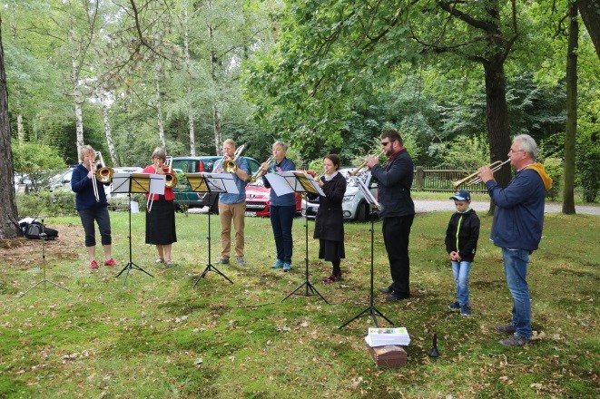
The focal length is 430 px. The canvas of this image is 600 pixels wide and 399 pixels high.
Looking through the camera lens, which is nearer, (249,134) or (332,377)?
(332,377)

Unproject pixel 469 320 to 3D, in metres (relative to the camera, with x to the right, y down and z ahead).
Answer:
(1.96, 1.40, 4.97)

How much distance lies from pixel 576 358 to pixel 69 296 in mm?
5991

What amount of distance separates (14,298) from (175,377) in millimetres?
3302

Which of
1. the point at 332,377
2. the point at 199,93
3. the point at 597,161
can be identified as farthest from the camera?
the point at 199,93

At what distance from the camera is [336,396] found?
347cm

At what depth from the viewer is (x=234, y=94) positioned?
2245 cm

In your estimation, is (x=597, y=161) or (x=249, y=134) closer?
(x=597, y=161)

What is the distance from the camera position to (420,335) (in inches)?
179

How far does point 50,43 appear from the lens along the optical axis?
2586 centimetres

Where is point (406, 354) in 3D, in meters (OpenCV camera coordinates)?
(0.97, 1.42, 3.96)

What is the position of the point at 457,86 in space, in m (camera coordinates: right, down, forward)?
(5.67, -4.06, 15.49)

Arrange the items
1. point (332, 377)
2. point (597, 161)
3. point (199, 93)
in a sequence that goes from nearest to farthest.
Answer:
point (332, 377), point (597, 161), point (199, 93)

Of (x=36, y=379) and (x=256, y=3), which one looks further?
(x=256, y=3)

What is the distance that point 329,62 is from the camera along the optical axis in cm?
720

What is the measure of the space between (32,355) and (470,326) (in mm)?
4531

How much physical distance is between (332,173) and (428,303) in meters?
2.16

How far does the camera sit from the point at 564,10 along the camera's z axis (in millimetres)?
12609

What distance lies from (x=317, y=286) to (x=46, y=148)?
523 inches

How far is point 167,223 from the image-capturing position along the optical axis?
697cm

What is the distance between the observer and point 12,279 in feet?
21.3

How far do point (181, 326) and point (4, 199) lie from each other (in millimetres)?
6444

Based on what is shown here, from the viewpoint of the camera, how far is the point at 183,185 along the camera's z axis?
538 inches
